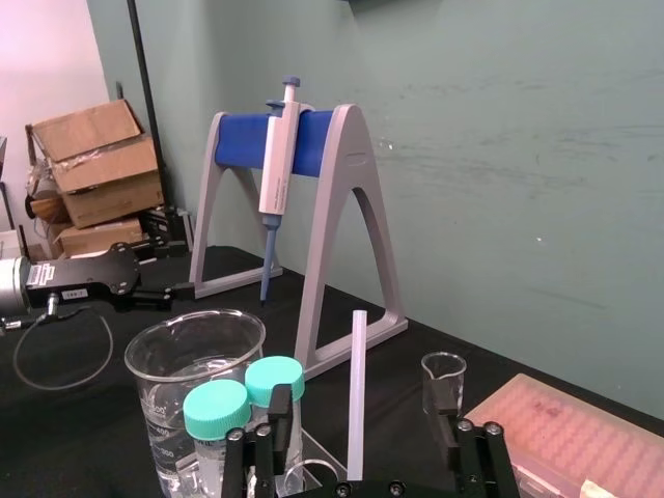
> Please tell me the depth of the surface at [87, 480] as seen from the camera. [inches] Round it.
12 inches
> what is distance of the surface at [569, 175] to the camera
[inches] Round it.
23 inches
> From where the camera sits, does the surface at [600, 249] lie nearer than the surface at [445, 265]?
yes
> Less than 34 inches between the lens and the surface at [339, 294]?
yes
